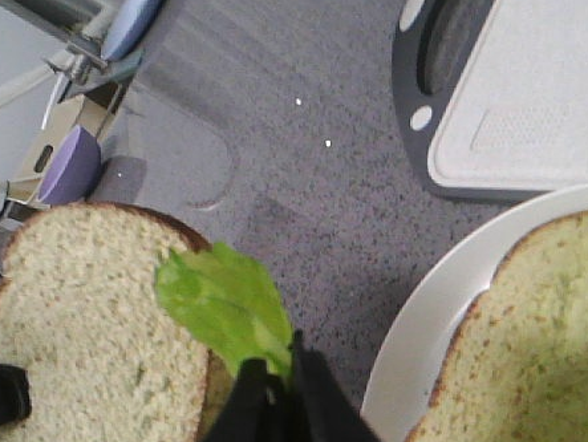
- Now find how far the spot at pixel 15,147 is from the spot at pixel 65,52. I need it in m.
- 0.270 m.
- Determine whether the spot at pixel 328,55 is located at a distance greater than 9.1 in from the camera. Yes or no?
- Yes.
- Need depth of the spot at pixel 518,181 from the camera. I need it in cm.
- 30.5 cm.
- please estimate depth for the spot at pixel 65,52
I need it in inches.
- 51.5 in.
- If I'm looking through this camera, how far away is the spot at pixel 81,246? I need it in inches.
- 10.1 in.
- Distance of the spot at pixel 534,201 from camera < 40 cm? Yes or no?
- Yes.
